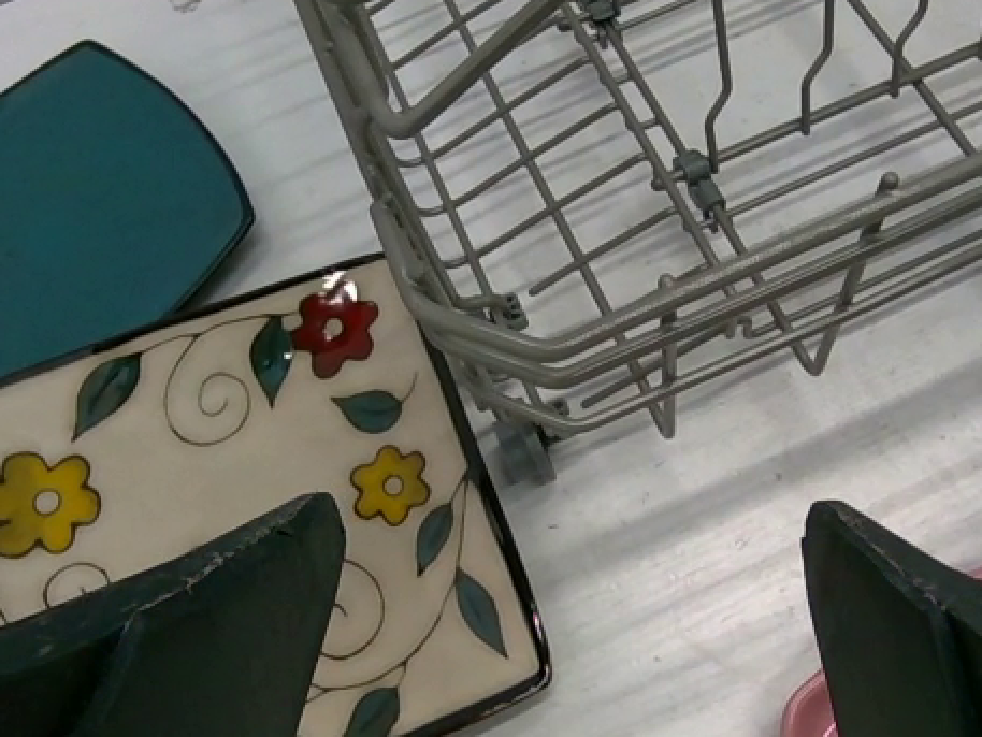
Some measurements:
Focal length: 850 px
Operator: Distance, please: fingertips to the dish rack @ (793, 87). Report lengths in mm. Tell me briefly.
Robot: About 334 mm from the dish rack.
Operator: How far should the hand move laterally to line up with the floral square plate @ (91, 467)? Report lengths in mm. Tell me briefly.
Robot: My estimate is 209 mm to the left.
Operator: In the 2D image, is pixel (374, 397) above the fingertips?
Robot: Yes.
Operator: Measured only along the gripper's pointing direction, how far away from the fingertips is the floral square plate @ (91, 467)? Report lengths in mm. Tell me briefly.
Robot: Approximately 125 mm.
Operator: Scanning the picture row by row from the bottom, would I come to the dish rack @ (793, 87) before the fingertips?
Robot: No.
